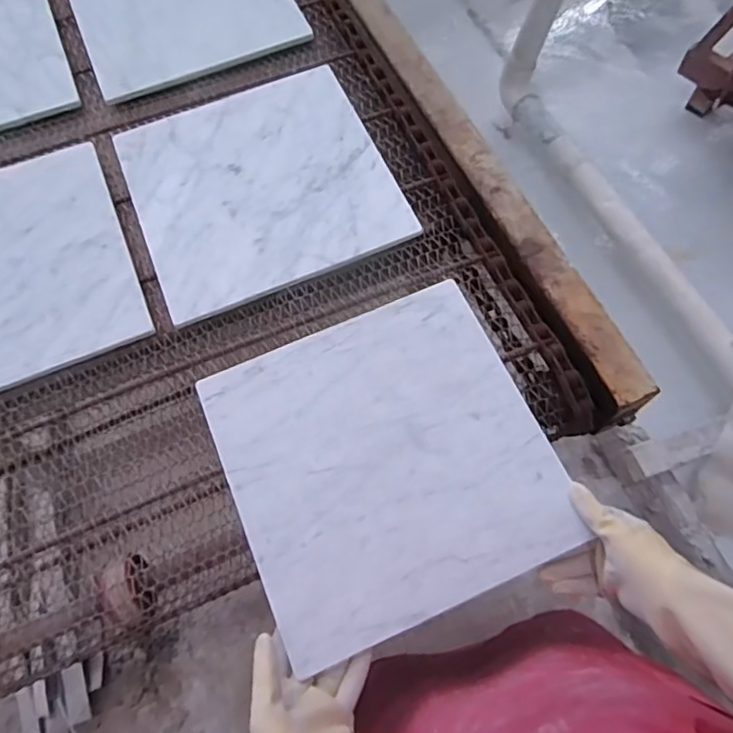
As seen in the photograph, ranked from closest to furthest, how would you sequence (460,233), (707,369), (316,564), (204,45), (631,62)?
(316,564)
(460,233)
(204,45)
(707,369)
(631,62)

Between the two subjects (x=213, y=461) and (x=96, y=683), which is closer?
(x=213, y=461)

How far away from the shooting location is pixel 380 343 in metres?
0.607

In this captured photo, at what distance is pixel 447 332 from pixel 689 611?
32.5cm

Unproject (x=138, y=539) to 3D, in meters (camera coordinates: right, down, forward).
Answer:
(-0.221, 0.168, 0.555)

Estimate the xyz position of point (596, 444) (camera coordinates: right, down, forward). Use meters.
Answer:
(0.509, 0.174, 1.267)

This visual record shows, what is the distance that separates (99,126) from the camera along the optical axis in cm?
76.1

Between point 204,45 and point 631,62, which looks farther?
point 631,62

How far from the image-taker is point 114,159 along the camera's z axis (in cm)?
73.2

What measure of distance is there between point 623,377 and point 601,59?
1.470m

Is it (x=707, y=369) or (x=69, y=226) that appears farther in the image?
(x=707, y=369)

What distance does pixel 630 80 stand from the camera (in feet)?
5.441

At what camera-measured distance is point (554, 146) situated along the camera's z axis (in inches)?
58.99

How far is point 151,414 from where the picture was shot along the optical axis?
60.6 cm

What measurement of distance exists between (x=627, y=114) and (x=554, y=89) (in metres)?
0.230

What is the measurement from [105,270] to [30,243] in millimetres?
100

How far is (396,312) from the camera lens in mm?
622

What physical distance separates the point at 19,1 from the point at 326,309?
68.0 centimetres

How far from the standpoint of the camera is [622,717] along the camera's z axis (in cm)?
34.1

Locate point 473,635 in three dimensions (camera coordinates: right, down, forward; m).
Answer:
(0.217, 0.545, 1.161)

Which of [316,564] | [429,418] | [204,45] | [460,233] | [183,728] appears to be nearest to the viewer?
[316,564]

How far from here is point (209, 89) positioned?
783mm

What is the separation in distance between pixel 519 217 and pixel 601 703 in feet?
1.660
